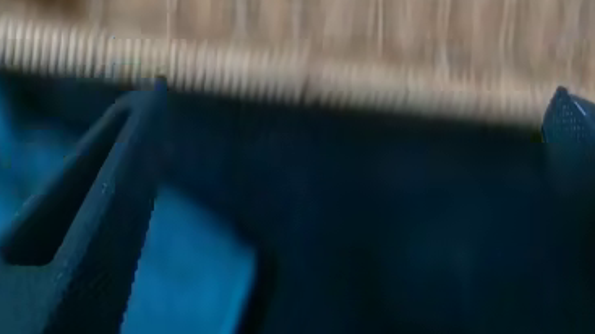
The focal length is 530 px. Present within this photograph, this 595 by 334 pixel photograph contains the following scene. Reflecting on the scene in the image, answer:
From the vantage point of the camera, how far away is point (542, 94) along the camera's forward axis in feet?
0.538

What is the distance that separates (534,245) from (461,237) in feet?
0.113

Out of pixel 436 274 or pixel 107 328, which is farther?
pixel 436 274

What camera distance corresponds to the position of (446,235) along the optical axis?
0.799ft

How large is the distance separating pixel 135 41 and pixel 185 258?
0.102 meters

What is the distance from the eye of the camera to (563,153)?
0.116 metres

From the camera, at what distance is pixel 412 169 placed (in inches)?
9.37

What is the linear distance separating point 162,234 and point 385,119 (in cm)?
10.9

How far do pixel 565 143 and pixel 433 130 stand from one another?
11.9 cm

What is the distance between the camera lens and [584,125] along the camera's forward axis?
0.108 m

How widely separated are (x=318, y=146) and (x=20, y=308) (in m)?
0.174

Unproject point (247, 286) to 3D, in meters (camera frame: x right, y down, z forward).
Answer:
(-0.021, 0.050, 0.229)

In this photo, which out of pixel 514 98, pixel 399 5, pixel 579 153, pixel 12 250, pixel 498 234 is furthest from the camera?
pixel 498 234

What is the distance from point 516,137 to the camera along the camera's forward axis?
23.3 cm

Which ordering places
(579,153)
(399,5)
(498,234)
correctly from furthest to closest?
(498,234) > (399,5) > (579,153)

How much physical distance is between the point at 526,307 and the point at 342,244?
92 mm

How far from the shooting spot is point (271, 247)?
24.8 cm

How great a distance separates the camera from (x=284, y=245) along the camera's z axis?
0.813 ft

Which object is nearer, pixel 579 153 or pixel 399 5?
pixel 579 153

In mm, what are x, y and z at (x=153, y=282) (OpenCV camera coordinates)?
(-61, 49, 232)

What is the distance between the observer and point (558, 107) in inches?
4.67

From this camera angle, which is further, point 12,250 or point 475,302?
point 475,302

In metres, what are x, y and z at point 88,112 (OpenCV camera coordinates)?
(-0.094, -0.025, 0.240)
